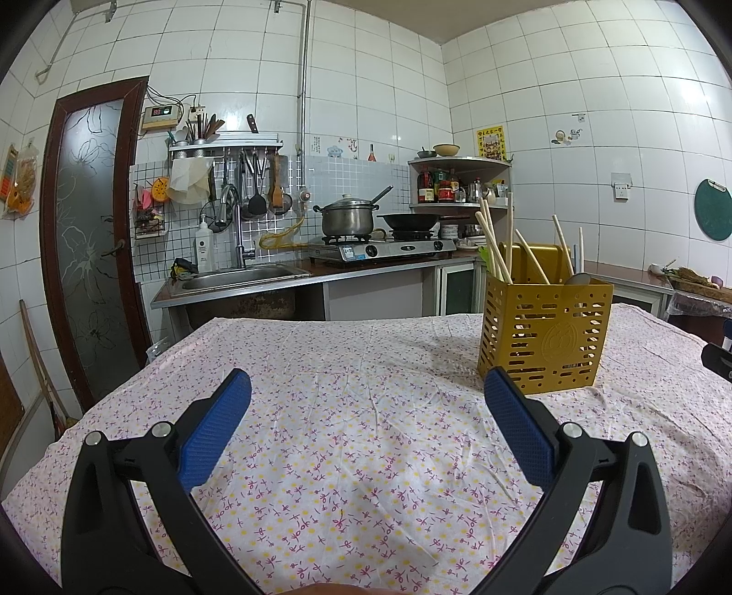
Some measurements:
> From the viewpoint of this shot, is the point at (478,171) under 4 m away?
Yes.
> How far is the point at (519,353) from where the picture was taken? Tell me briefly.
0.3 m from the camera.
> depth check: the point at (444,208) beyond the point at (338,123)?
Yes.
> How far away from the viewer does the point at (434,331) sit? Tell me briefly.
About 0.5 m.
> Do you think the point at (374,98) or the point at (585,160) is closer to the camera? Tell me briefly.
The point at (585,160), I think.
